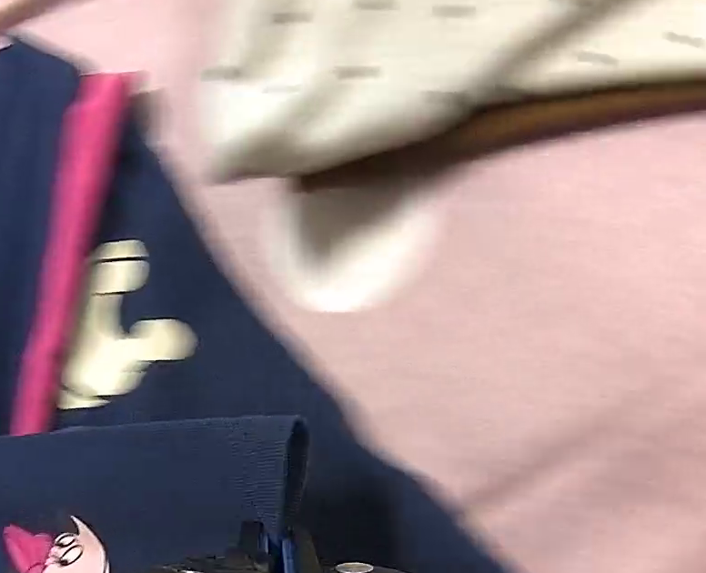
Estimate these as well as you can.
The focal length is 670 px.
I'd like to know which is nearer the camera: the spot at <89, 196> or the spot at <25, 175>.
the spot at <89, 196>
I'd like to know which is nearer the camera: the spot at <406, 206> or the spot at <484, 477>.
the spot at <484, 477>
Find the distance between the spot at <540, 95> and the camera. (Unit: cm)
around 20.4 cm
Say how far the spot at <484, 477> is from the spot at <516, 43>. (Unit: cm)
around 12.7 cm
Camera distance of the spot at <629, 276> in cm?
around 18.5 cm
